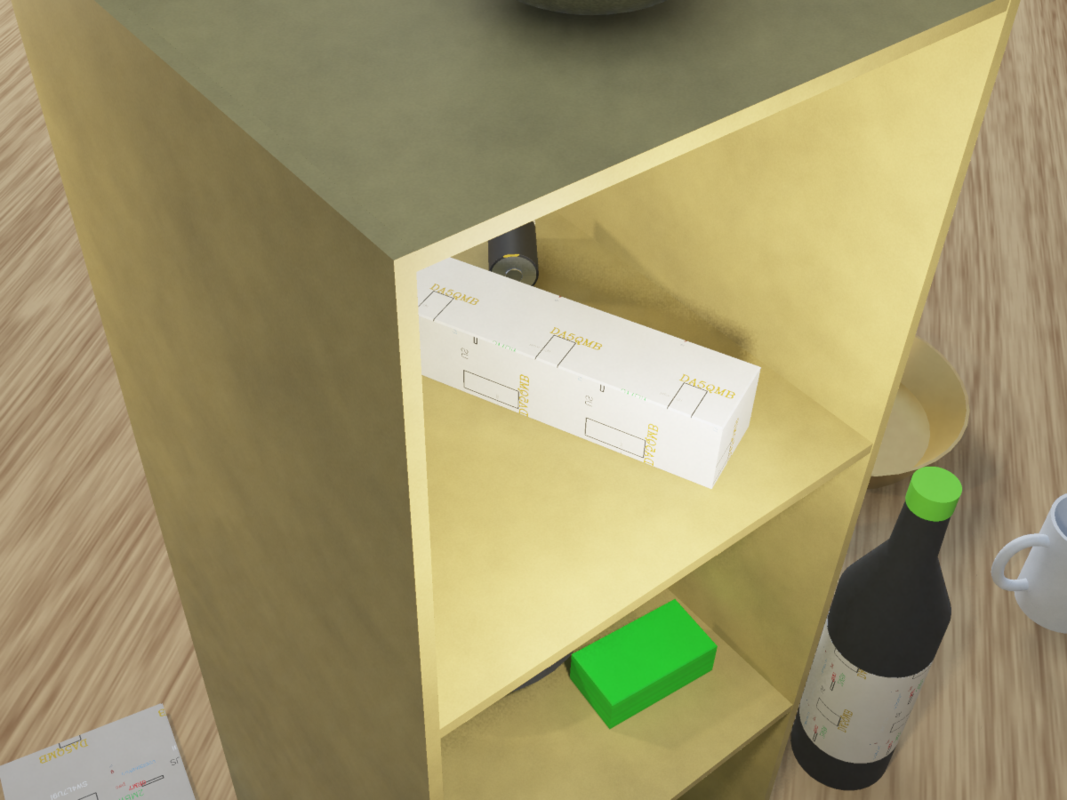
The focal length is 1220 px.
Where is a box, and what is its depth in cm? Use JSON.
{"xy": [584, 370], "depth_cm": 54.2}
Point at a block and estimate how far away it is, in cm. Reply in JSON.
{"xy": [642, 663], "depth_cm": 70.6}
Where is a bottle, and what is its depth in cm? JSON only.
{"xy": [878, 644], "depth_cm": 80.3}
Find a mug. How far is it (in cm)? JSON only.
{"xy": [1040, 571], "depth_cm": 101.7}
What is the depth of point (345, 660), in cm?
49.3
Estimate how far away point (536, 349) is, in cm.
55.1
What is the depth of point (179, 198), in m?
0.412
